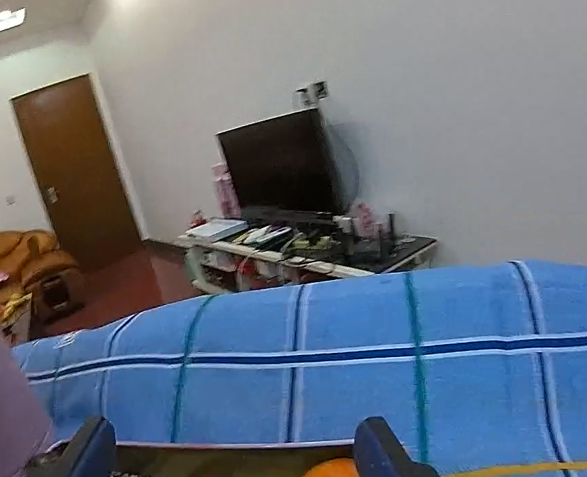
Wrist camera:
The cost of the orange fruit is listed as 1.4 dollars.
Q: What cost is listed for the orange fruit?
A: The listed cost is 1.4 dollars.
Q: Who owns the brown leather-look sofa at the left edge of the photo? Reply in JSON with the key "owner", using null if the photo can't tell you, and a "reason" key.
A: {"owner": null, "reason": "The photo doesn't show who owns the sofa."}
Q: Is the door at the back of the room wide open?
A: No, it looks closed.
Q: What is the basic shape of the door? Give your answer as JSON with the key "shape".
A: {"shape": "rectangular"}
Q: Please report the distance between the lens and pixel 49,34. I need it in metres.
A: 3.54 metres.
